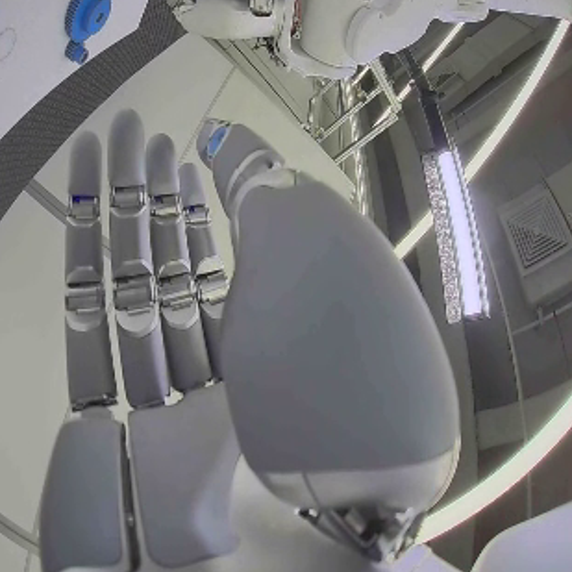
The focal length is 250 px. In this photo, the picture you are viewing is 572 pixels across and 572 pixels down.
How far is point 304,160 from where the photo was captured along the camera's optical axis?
1.42 metres

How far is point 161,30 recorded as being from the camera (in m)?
0.37

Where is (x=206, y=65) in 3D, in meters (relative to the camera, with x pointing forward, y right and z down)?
(1.081, -0.417, -0.944)

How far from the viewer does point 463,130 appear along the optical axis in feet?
8.87

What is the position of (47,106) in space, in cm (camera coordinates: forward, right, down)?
(18.0, -29.1, -16.4)

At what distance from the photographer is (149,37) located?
343 millimetres

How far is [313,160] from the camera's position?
4.669 ft

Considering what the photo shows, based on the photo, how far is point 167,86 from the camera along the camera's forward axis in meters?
0.97

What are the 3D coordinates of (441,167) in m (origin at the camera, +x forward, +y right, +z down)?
(0.603, 0.446, -0.247)

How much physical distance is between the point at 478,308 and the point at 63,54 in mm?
865

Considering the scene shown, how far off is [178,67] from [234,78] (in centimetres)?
34.2

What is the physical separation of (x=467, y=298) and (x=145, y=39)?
2.886ft

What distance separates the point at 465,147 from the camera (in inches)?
104.14

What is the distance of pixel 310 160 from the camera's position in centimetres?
142.1

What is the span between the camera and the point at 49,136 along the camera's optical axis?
22.4 cm
